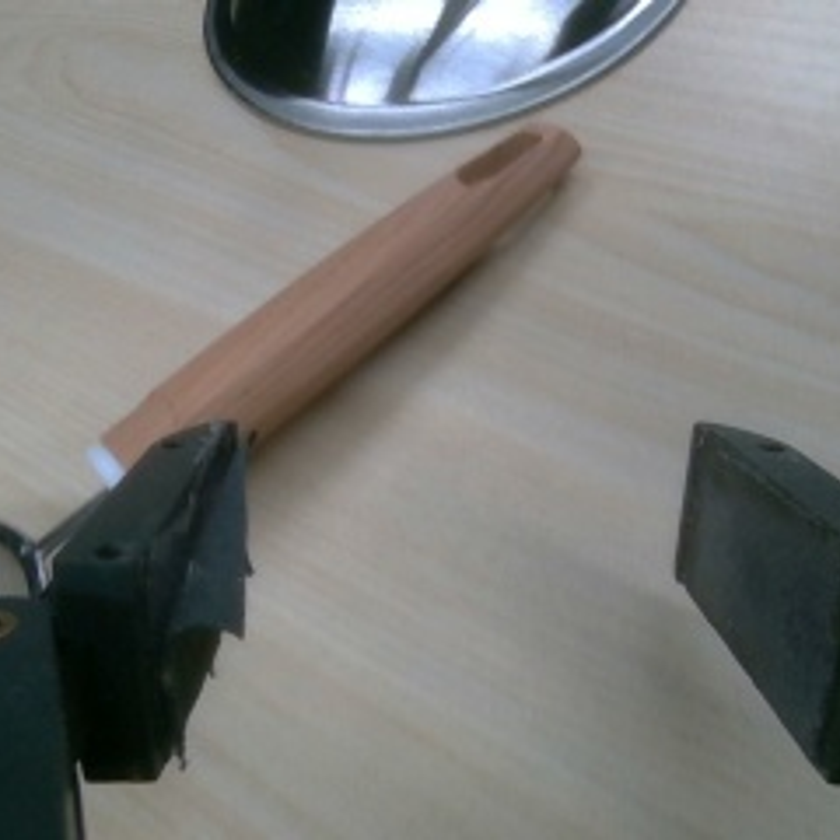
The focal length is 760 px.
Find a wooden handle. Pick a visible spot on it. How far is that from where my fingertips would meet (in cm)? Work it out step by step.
Where the fingertips would meet: at (450, 463), depth: about 11.2 cm
Wooden handle: at (292, 348), depth: about 14.3 cm
Ahead = object depth - fingertip depth = 14.3 - 11.2 = 3.1 cm
Right of the fingertips: about -2.7 cm
Down from the fingertips: about -2.0 cm
Total distance = sqrt(ahead^2 + right^2 + down^2) = sqrt(3.1^2 + (-2.7)^2 + (-2.0)^2) = 4.6 cm
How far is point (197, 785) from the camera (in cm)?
13.3
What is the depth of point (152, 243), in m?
0.195
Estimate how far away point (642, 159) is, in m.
0.171
